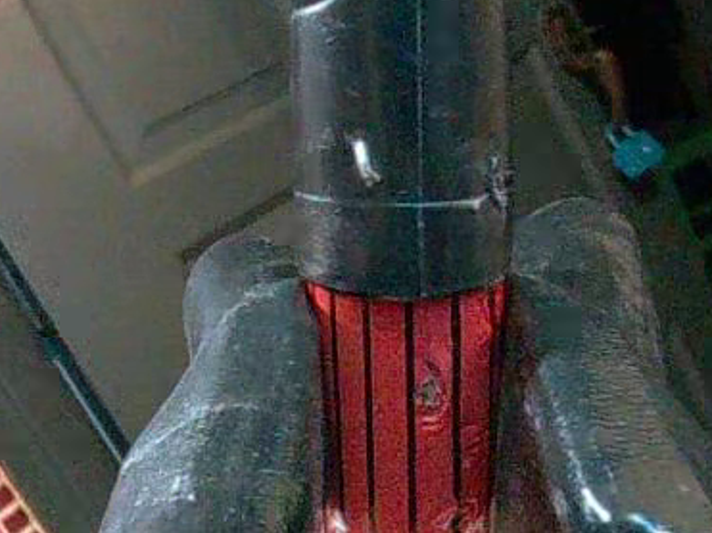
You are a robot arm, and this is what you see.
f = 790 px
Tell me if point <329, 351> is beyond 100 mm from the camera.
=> No.
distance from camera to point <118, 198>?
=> 647 mm.
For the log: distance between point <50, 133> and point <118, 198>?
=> 74 mm.
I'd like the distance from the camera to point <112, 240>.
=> 638 mm.
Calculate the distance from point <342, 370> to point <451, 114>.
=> 28 mm.
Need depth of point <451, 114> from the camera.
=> 70 mm.
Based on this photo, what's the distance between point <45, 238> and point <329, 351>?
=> 578 mm.
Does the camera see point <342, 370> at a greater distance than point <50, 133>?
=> No.
